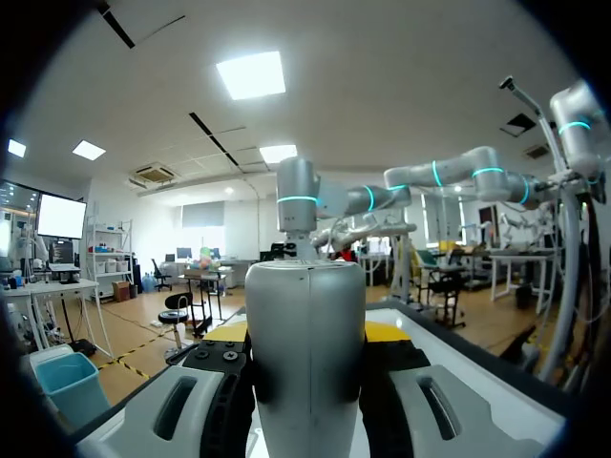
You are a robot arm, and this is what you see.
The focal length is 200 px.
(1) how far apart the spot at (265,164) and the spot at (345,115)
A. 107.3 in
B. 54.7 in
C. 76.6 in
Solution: C.
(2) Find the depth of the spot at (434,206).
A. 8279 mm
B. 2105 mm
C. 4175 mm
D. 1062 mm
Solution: C.
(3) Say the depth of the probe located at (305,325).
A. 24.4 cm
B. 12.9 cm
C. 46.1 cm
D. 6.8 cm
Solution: D.
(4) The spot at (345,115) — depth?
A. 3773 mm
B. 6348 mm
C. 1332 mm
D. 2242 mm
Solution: D.
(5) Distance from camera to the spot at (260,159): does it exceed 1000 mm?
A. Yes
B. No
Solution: A.
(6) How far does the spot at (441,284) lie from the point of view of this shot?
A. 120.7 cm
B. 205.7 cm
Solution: B.
